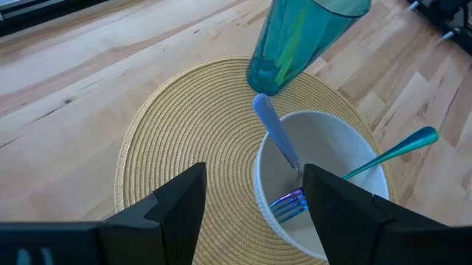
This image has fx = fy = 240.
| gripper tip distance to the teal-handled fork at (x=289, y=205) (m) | 0.209 |
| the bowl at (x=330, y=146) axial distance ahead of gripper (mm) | 205 |
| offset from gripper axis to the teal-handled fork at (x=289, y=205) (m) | right by 0.054, down by 0.130 |
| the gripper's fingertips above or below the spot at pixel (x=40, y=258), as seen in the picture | above |
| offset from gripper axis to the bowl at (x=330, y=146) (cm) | right by 11.5, down by 7.0 |
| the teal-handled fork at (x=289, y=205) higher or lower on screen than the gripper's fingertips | lower |
